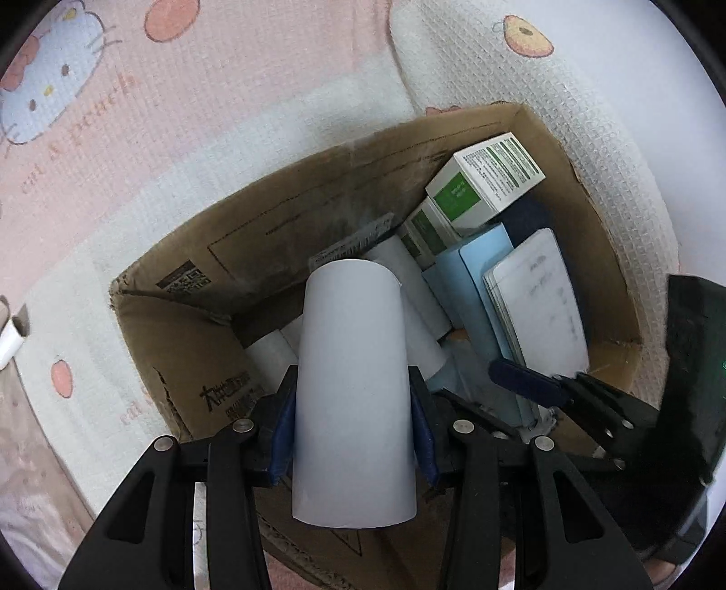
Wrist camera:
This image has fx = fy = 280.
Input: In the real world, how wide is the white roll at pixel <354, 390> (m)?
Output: 0.042 meters
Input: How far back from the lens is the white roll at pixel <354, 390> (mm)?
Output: 92 millimeters
